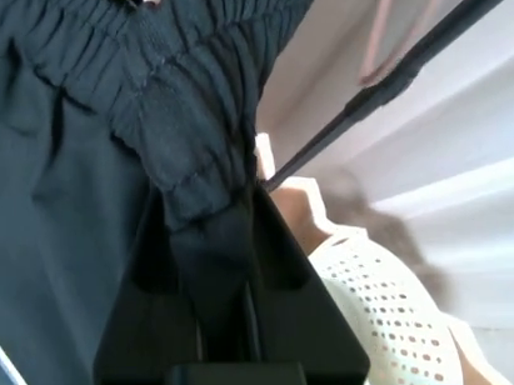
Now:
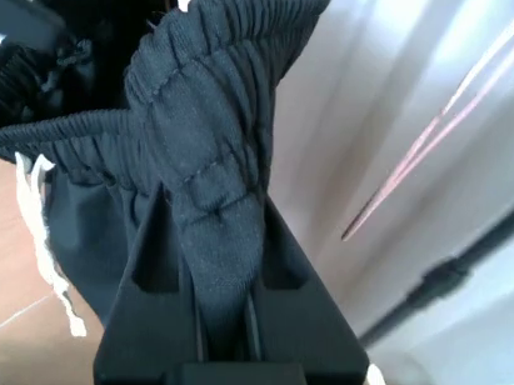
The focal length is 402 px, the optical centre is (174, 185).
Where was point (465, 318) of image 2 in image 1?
[400, 127]
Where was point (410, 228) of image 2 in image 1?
[358, 35]
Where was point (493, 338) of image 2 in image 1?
[423, 143]
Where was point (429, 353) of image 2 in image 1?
[362, 163]
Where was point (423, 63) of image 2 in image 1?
out of view
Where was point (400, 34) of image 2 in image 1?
out of view
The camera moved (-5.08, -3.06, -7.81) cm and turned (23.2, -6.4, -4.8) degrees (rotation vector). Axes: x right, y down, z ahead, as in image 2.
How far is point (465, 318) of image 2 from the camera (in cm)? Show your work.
Same point in image 1: (400, 127)
Lens distortion: small
Corrected for the turn = (400, 127) rotated by (-23.2, 6.4, 4.8) degrees = (471, 318)
Disparity in x = 471 - 465 = 6 px, too small to triangulate
Depth ~ 84.6 cm
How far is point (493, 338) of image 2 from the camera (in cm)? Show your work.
Same point in image 1: (423, 143)
Lens distortion: small
Corrected for the turn = (423, 143) rotated by (-23.2, 6.4, 4.8) degrees = (502, 340)
Disparity in x = 502 - 493 = 9 px, too small to triangulate
Depth ~ 78.3 cm
